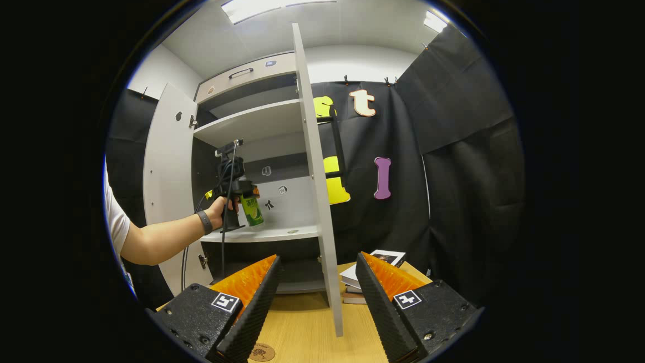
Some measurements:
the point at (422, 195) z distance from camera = 93 cm
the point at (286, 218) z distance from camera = 70 cm
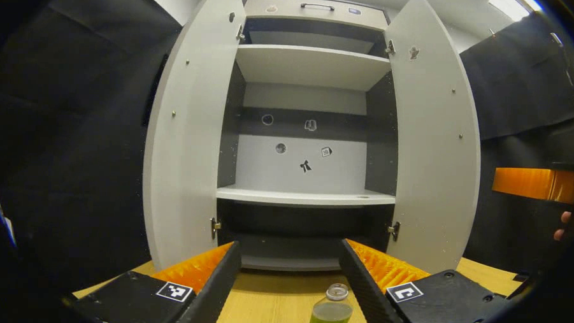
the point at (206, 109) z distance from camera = 38 cm
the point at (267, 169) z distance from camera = 77 cm
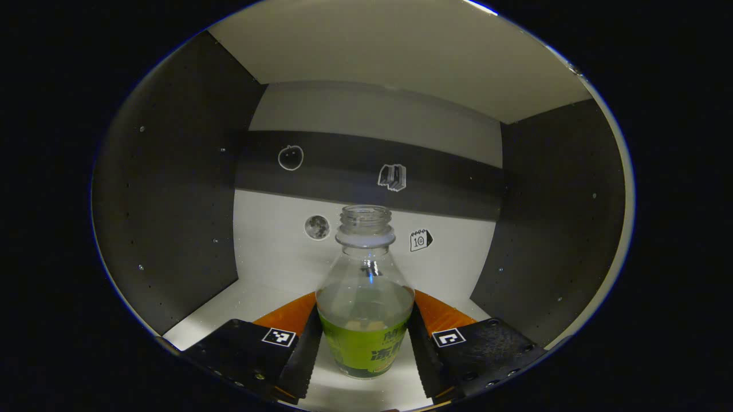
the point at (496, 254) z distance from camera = 29 cm
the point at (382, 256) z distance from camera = 11 cm
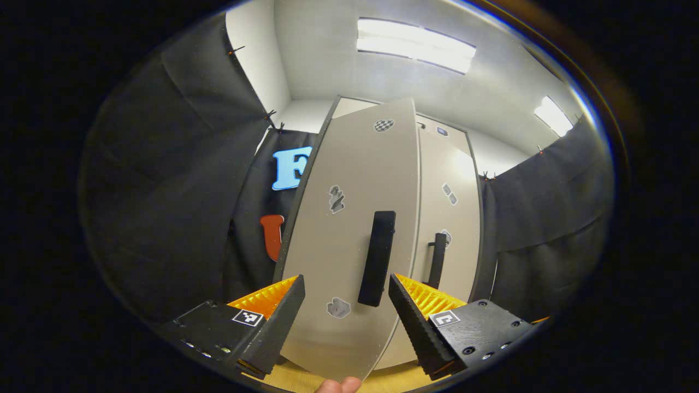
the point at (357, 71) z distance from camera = 143 cm
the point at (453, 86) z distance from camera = 128 cm
